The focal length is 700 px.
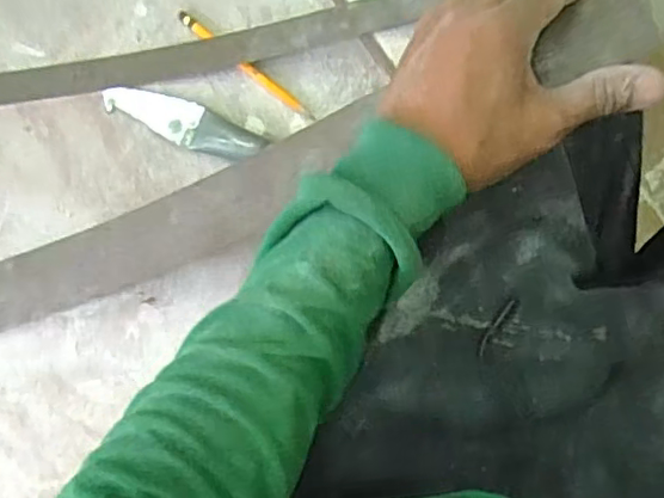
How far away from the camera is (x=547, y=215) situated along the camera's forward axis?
41.4 cm

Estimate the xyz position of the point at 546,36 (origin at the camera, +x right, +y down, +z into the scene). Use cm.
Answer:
(12.3, -12.2, 40.2)

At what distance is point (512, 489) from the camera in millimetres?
405

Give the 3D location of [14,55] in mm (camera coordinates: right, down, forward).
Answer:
(-266, -163, 589)

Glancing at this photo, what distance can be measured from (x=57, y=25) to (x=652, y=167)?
0.743 metres

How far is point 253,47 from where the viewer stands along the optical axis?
0.567 metres

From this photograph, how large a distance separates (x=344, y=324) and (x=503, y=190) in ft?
0.446

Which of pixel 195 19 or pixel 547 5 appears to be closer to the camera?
pixel 547 5

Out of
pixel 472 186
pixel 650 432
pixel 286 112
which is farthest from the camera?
pixel 286 112

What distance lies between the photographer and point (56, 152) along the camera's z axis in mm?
578

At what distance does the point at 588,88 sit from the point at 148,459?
286 millimetres

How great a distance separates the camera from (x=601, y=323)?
0.400 metres

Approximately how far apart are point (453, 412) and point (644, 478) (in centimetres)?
11.5

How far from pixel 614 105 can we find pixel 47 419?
18.28 inches

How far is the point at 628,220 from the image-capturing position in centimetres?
54.3

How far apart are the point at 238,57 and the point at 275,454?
35.7 cm

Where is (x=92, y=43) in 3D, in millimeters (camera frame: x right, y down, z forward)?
(-200, -172, 586)

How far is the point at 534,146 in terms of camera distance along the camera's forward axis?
0.372 m

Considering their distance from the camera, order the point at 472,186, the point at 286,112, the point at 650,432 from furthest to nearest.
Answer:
the point at 286,112 > the point at 650,432 > the point at 472,186

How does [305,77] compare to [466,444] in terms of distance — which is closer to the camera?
[466,444]

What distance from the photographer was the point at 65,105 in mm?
586

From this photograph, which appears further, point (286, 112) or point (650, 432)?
point (286, 112)

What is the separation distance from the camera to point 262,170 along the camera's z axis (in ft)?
1.623
